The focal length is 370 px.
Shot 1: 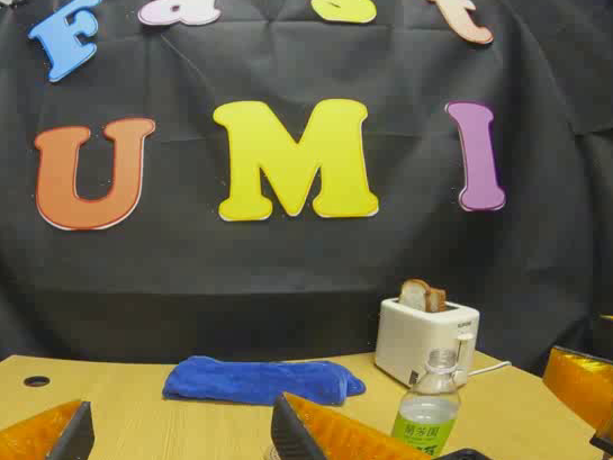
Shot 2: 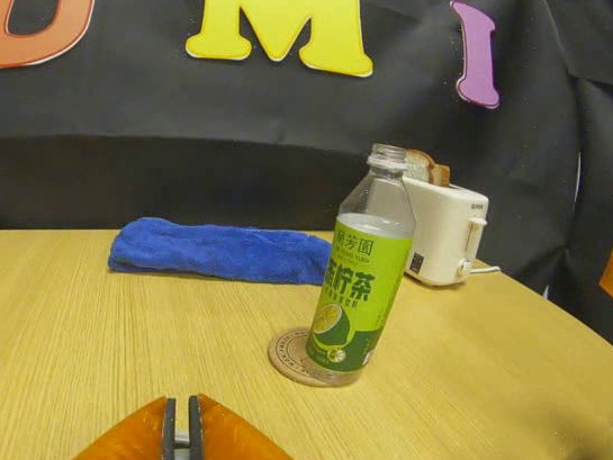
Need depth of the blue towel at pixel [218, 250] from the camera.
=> 47.4cm.
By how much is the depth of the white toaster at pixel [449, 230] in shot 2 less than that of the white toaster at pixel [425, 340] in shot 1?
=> 8.7cm.
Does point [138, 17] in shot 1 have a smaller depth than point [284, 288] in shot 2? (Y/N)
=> N.
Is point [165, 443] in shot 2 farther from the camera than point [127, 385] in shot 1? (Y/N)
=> N.
